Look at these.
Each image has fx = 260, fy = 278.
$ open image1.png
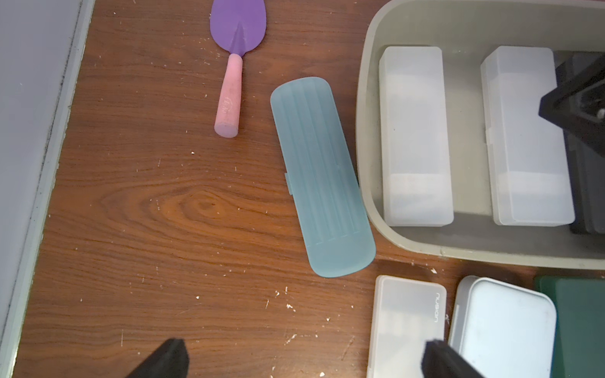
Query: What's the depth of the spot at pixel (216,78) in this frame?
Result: 0.341 m
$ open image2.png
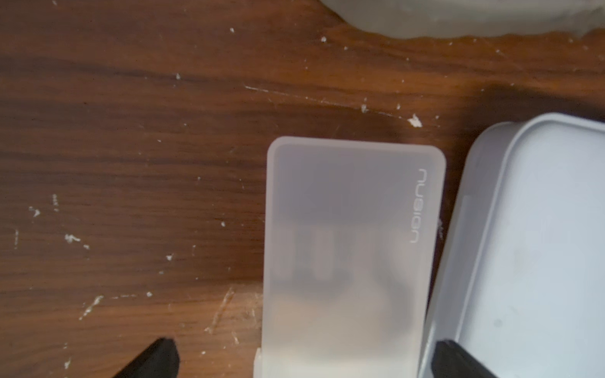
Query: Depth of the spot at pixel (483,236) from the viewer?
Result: 0.104 m
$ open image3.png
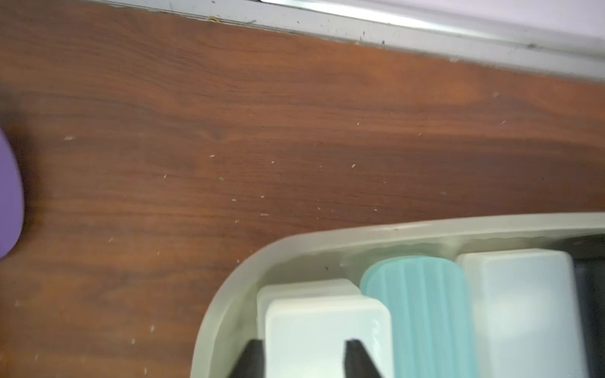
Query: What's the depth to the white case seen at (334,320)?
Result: 0.144 m
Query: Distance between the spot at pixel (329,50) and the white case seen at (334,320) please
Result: 0.200 m
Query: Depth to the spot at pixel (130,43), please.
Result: 0.208 m
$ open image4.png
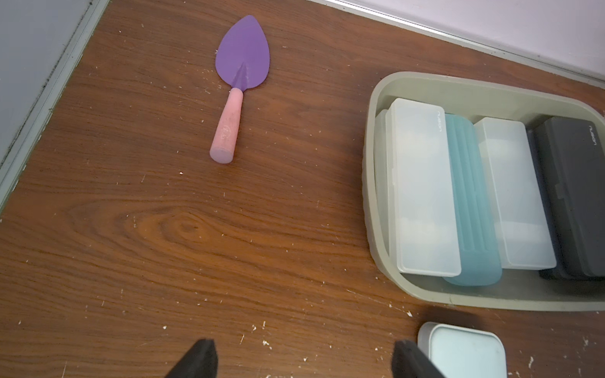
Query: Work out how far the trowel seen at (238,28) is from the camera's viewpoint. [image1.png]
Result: 0.347 m
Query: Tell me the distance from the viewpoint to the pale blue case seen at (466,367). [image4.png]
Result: 0.266 m
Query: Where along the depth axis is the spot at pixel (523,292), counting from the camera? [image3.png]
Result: 0.175 m
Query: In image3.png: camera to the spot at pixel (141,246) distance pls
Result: 0.187 m
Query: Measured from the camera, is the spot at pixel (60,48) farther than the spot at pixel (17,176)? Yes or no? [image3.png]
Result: Yes
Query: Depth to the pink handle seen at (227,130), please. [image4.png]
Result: 0.305 m
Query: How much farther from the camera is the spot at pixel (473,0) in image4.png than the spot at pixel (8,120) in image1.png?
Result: 0.125 m
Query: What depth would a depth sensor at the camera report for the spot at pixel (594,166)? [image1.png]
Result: 0.284 m
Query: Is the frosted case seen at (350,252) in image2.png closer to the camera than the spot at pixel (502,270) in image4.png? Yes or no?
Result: Yes
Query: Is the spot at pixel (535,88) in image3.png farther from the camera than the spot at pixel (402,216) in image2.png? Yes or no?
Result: Yes
